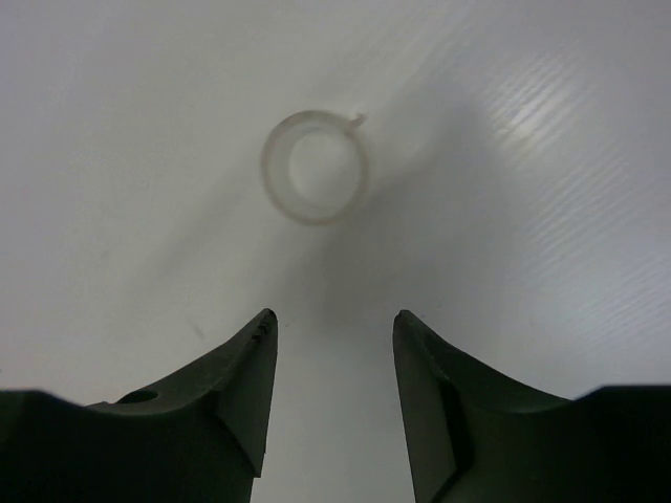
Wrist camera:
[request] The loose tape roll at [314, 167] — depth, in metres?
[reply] Roughly 0.200 meters
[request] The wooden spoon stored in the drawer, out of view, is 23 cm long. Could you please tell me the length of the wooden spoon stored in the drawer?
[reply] The wooden spoon in the drawer is 23 cm long.
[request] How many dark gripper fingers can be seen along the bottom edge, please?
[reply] Two gripper fingers
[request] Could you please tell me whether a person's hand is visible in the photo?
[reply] No, there is no person's hand visible in the photo.
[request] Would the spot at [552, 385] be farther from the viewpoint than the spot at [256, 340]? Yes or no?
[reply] Yes
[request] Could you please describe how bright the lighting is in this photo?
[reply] Dim and rather grey
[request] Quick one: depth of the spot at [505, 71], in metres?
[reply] Roughly 0.171 meters
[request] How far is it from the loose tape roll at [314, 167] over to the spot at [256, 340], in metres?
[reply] Roughly 0.111 meters
